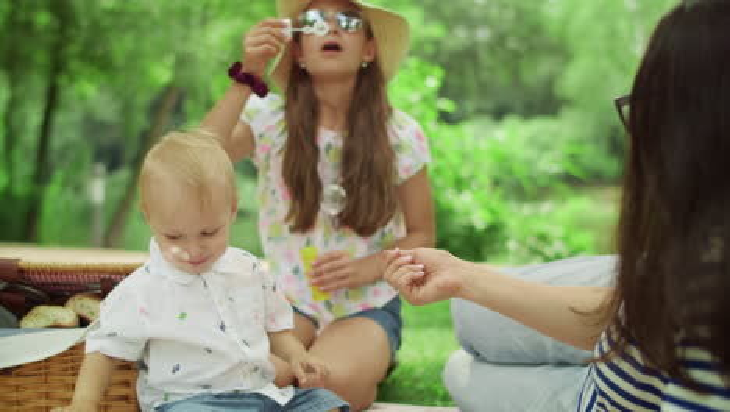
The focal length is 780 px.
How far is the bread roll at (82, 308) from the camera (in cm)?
211.5
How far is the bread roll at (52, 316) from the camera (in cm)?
206.8
